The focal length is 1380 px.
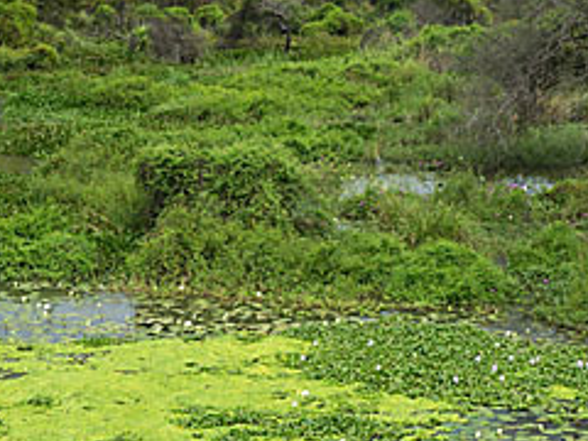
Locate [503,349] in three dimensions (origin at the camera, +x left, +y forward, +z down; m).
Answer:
(-1.40, 9.34, 0.87)

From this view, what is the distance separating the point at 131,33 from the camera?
31.0 meters

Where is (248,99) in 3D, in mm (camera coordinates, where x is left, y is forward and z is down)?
(708, 21455, -1876)

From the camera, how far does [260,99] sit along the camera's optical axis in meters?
21.5

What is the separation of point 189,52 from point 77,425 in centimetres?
2248

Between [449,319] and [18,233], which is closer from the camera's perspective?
[449,319]

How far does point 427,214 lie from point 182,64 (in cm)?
1654

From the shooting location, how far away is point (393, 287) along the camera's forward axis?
1115 cm

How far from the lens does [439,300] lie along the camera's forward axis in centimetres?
1098

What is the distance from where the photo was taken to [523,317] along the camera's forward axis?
10.7 metres

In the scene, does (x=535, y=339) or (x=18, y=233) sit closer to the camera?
(x=535, y=339)

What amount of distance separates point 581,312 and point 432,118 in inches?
370

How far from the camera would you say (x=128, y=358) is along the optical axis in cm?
919

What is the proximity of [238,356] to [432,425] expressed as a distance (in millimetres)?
1789

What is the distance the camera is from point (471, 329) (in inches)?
390

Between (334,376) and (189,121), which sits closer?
(334,376)

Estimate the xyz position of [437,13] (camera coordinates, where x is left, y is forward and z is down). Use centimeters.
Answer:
(-321, 3147, -465)

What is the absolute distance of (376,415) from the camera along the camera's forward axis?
26.4 ft

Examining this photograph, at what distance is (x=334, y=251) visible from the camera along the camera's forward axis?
11.6 metres

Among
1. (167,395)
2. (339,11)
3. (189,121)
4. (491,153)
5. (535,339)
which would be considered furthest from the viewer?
(339,11)

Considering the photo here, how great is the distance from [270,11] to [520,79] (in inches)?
554

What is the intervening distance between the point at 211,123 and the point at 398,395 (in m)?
12.4

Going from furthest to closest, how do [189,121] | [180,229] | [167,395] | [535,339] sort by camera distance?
[189,121]
[180,229]
[535,339]
[167,395]
